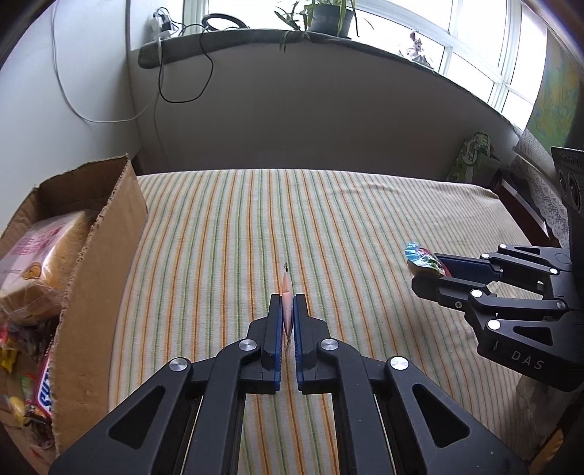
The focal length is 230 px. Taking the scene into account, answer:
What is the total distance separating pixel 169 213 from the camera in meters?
0.190

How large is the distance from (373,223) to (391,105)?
0.542 meters

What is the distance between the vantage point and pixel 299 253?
0.176 m

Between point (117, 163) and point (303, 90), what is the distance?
0.505 meters

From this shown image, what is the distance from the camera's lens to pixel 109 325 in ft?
0.348

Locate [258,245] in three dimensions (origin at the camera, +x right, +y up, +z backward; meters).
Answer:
(-0.023, -0.002, -0.177)

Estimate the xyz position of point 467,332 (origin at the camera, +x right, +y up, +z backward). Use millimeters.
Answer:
(154, -77, -136)

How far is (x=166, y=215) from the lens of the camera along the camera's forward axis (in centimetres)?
18.9

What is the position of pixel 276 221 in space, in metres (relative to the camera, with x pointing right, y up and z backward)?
(-0.010, 0.019, -0.195)

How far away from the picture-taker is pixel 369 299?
0.155 metres

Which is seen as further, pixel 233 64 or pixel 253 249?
pixel 233 64

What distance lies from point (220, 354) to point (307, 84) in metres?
0.603

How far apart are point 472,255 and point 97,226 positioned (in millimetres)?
339

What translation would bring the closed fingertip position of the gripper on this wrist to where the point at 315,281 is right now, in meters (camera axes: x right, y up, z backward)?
(0.020, 0.007, -0.031)

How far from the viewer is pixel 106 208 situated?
0.105m

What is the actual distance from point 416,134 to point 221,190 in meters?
0.689

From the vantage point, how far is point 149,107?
1.453ft

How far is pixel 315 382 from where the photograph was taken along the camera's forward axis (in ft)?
0.214

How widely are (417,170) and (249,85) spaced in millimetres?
637

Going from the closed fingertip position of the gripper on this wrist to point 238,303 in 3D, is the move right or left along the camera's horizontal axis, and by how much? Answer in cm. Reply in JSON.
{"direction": "left", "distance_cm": 3.3}

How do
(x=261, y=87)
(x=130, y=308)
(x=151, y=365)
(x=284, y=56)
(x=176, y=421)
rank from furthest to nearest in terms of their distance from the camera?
(x=261, y=87) → (x=284, y=56) → (x=130, y=308) → (x=151, y=365) → (x=176, y=421)

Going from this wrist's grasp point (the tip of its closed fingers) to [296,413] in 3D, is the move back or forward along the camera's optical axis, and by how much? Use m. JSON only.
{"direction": "back", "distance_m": 0.029}

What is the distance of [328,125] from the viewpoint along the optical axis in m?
0.563

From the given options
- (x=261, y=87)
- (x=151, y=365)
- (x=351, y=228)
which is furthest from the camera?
(x=261, y=87)

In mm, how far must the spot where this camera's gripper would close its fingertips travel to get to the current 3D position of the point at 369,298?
66

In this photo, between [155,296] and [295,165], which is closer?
[155,296]

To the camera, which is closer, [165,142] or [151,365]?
[151,365]
